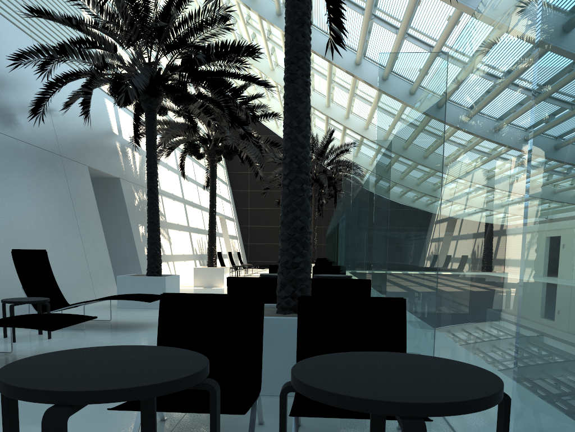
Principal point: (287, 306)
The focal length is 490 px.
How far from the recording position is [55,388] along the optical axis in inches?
54.5

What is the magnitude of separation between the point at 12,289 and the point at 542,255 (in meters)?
8.86

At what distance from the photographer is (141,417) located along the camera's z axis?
81.9 inches

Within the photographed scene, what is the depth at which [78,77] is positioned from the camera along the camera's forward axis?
9586mm

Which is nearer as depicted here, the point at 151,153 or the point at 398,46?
the point at 151,153

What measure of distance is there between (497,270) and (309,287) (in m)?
2.06

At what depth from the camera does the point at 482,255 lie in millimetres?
2769

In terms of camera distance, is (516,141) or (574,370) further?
(516,141)

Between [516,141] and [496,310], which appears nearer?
[516,141]

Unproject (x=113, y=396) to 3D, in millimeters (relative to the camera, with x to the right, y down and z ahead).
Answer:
(-492, 251, 1383)

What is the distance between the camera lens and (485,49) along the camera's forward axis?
9.11ft

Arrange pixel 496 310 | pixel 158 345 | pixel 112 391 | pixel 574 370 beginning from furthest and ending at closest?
1. pixel 158 345
2. pixel 496 310
3. pixel 112 391
4. pixel 574 370

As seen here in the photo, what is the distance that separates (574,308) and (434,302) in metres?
2.88

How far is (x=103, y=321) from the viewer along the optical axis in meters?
8.01

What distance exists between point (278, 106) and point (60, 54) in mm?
19744

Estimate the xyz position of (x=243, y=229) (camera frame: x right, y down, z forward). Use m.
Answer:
(-3.12, -5.47, 34.65)

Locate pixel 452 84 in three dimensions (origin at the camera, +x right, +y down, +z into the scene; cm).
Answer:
(117, -157, 347)

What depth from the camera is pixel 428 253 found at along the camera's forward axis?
12.4ft

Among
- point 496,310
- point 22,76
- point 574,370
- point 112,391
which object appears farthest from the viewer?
point 22,76

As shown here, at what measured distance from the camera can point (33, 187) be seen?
948 centimetres

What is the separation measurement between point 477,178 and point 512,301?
36.0 inches

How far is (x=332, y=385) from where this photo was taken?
1.46 m

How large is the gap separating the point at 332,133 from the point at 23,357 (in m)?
19.0
